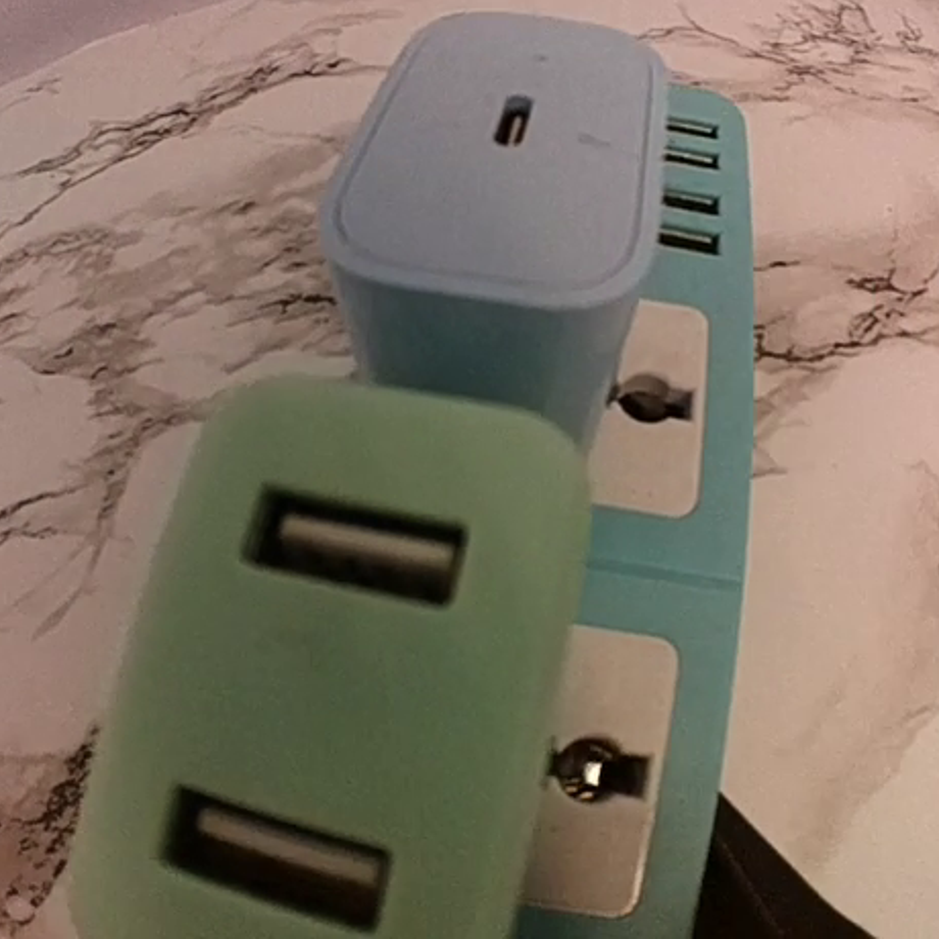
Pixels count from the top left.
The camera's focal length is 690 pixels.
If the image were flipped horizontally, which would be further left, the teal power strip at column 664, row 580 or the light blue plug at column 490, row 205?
the teal power strip
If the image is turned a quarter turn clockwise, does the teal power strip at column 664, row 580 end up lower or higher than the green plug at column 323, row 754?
lower
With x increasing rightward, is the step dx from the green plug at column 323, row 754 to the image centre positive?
yes
